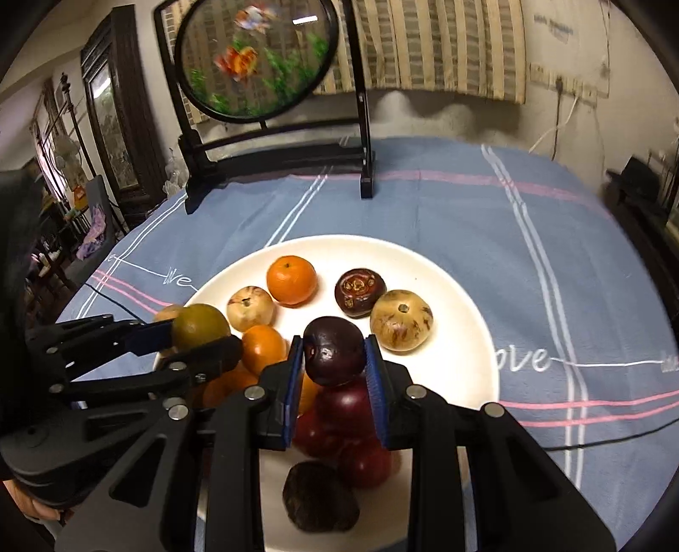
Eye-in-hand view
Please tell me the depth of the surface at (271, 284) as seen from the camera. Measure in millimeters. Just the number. 215
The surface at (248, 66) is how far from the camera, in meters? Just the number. 0.299
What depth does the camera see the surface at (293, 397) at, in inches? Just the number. 3.2
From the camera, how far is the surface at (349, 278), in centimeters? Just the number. 21.2
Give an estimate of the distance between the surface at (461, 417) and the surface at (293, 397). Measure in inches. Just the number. 2.3
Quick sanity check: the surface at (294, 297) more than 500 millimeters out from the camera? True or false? false
